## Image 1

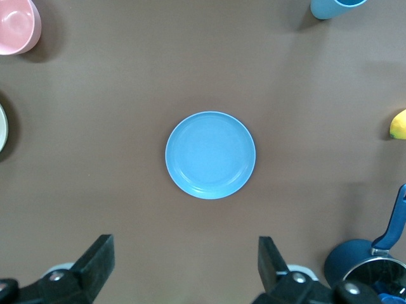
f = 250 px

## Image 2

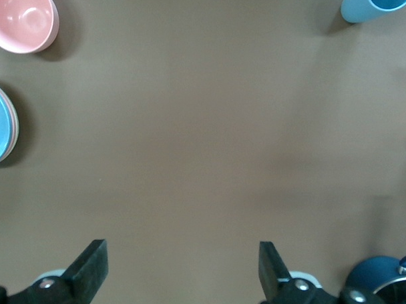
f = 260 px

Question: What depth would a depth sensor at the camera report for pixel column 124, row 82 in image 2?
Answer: approximately 53.5cm

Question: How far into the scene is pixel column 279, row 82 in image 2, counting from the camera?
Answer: approximately 52.5cm

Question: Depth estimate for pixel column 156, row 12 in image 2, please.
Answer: approximately 50.9cm

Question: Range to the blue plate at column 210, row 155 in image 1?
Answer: approximately 55.4cm

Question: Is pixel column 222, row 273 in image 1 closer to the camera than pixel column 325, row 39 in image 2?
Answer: no

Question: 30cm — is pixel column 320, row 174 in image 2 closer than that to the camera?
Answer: no

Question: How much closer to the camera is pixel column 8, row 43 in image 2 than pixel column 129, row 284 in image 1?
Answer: 13.8cm

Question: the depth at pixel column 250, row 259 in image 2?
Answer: approximately 59.9cm

